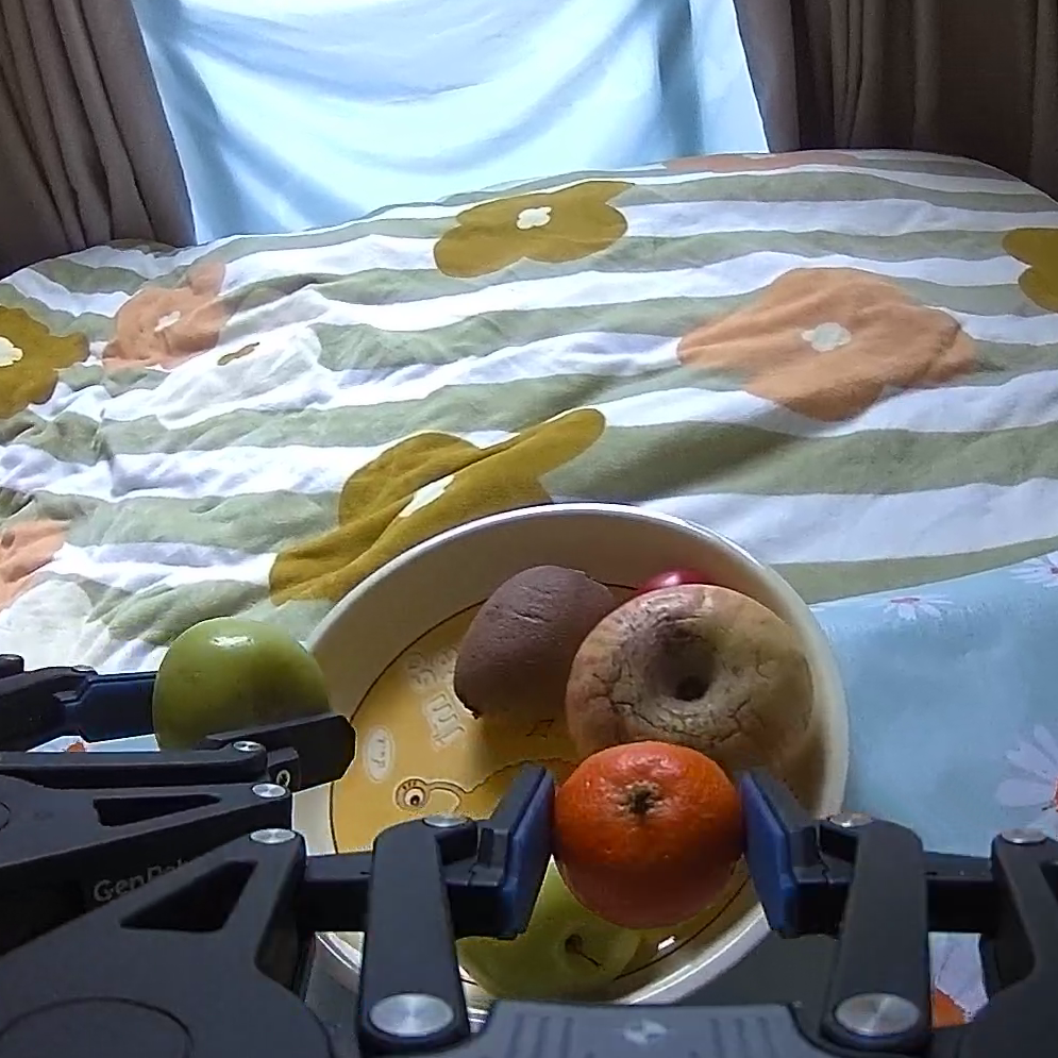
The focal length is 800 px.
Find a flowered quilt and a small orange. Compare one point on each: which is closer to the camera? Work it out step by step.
Flowered quilt: at (887, 372), depth ≈ 69.0 cm
Small orange: at (644, 819), depth ≈ 12.7 cm
Comparison: 12.7 < 69.0
Closer to the camera: small orange
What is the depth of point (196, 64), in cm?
108.5
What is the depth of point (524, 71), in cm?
120.8
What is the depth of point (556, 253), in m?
0.921
